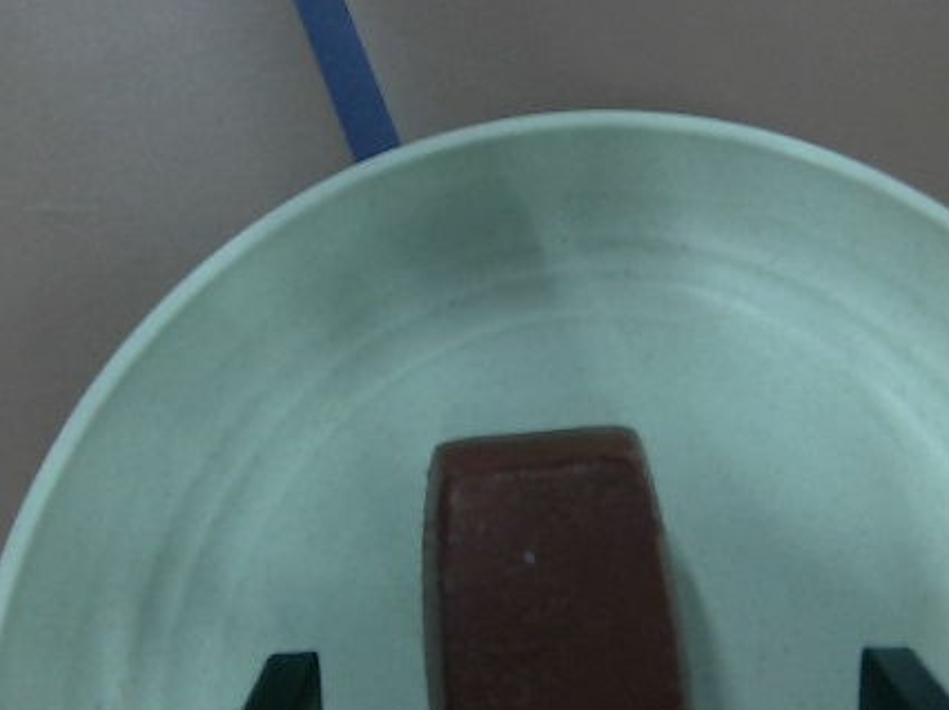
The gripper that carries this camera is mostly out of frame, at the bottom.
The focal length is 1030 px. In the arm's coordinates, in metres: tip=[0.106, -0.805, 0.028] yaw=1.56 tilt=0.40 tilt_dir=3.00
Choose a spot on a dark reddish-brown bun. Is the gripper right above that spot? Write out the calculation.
Dark reddish-brown bun: at (560, 624)
Spot straight below the gripper: (584, 686)
Offset right in the image ~ -0.007 m
Offset up in the image ~ 0.009 m
Image right, in the arm's axes = (cos(yaw), sin(yaw)) = (cos(1.56), sin(1.56)) = (0.011, 1.000)
Image up, in the arm's axes = (-sin(yaw), cos(yaw)) = (-1.000, 0.011)
Move = offset right * image right + offset up * image up = -0.007 * (0.011, 1.000) + 0.009 * (-1.000, 0.011) = (-0.009, -0.007) m
New position = tip + move = (0.106, -0.805) + (-0.009, -0.007) = (0.097, -0.812) m
Length of the move = sqrt((-0.009)**2 + (-0.007)**2) = 0.011 m
Lined up (within 0.02 m)? 0.011 < 0.02, so yes
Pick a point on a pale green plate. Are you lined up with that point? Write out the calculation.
Pale green plate: at (789, 361)
Spot straight below the gripper: (584, 686)
Offset right in the image ~ 0.041 m
Offset up in the image ~ 0.055 m
Image right, in the arm's axes = (cos(yaw), sin(yaw)) = (cos(1.56), sin(1.56)) = (0.011, 1.000)
Image up, in the arm's axes = (-sin(yaw), cos(yaw)) = (-1.000, 0.011)
Move = offset right * image right + offset up * image up = 0.041 * (0.011, 1.000) + 0.055 * (-1.000, 0.011) = (-0.055, 0.042) m
New position = tip + move = (0.106, -0.805) + (-0.055, 0.042) = (0.051, -0.763) m
Length of the move = sqrt((-0.055)**2 + 0.042**2) = 0.069 m
Lined up (within 0.02 m)? 0.069 >= 0.02, so no
